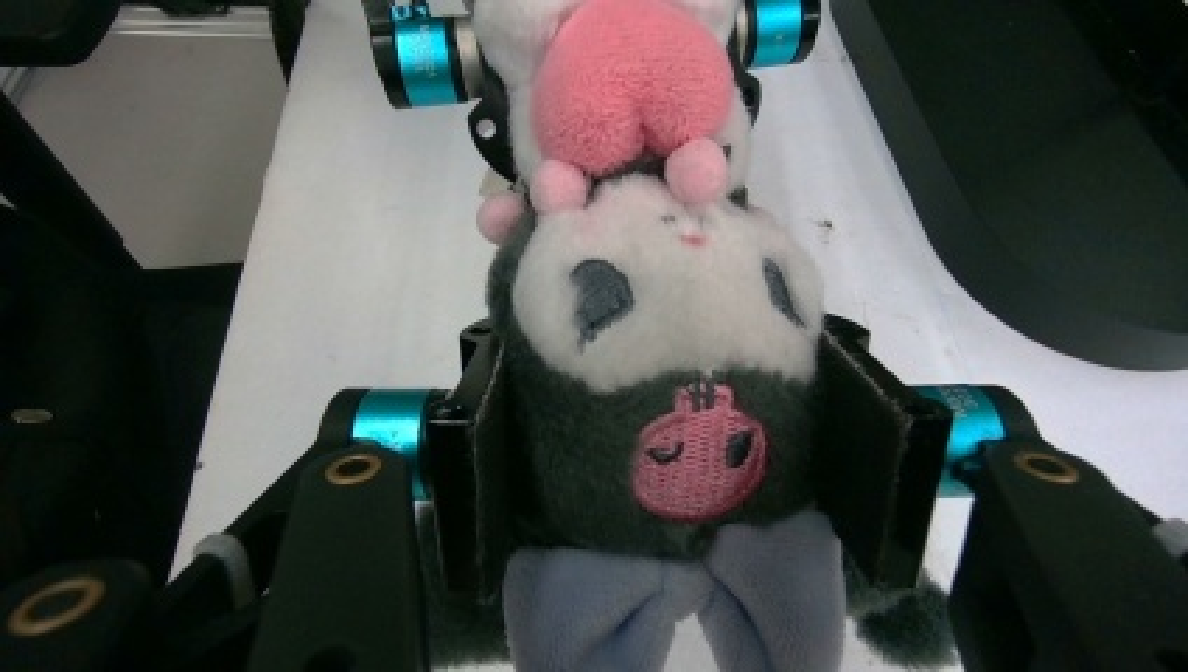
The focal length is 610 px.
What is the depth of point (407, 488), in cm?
6.5
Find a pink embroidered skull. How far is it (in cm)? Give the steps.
Location: (696, 466)
Opposite edges: (637, 452), (766, 452)
Size in pixels = 766 - 637 = 129 px
True size ≈ 1.5 cm
Depth = focal length · true size / size in pixels = 610 · 1.5 / 129 = 7.1 cm
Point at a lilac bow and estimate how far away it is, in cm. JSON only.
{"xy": [701, 600], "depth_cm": 6.9}
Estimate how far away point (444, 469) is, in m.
0.07
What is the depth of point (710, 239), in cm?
7.1
